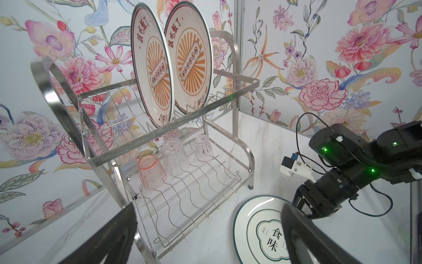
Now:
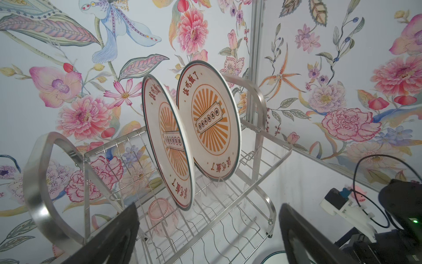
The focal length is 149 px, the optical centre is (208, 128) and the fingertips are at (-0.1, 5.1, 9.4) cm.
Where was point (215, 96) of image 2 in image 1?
[197, 39]
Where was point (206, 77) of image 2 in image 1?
[190, 20]
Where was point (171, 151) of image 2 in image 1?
[156, 88]
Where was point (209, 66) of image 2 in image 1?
[193, 7]
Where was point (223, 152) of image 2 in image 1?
[200, 91]
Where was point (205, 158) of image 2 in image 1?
[187, 101]
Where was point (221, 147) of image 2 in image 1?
[198, 87]
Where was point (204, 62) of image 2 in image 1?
[189, 3]
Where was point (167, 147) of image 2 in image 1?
[153, 88]
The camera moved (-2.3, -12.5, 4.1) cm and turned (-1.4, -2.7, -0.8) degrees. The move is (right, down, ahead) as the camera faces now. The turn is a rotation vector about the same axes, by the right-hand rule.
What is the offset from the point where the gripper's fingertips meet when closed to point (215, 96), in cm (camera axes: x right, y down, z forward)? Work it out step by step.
In image 1: (197, 39)
Lens distortion: small
With the camera's turn undone = (197, 39) rotated by (1.4, 2.7, 0.8) degrees = (205, 34)
Shift in y = 34 - 96 = -62 px
Pixels from centre = 34 - 128 = -94 px
Depth = (focal length * move down - pixels from centre * move ahead) / shift = (149 * (-12.5) - (-94) * 4.1) / (-62) = (-1862.5 - (-385.4)) / (-62) = -1477.1 / (-62) = 23.8 cm
Right of the camera ≈ 1.0 cm
Down from the camera ≈ -4.7 cm
From the fingertips = (right, down, depth) - fingertips = (1.0, -4.7, 23.8) - (-0.1, 5.1, 9.4) = (1.1, -9.8, 14.4) cm
Is that point where the fingertips would close? no
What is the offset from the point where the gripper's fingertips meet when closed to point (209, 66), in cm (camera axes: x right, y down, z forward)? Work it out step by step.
In image 1: (193, 7)
Lens distortion: small, but non-square pixels can throw off triangulation
Depth ≈ 20.8 cm
Right of the camera ≈ 0.1 cm
Down from the camera ≈ -8.1 cm
From the fingertips = (right, down, depth) - fingertips = (0.1, -8.1, 20.8) - (-0.1, 5.1, 9.4) = (0.2, -13.2, 11.4) cm
Is that point where the fingertips would close? no
